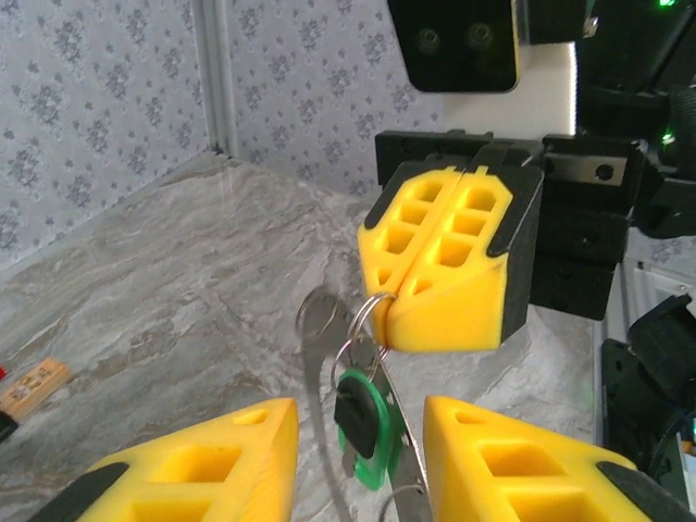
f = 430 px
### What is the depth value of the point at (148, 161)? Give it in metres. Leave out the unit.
0.738

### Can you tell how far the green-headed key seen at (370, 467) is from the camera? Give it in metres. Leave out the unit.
0.118

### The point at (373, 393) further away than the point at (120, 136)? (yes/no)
No.

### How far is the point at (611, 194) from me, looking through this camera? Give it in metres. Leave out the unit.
0.153

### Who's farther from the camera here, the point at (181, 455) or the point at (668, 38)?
point at (668, 38)

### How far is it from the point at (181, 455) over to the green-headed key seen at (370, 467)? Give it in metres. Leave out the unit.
0.065

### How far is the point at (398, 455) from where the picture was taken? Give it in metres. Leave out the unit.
0.119

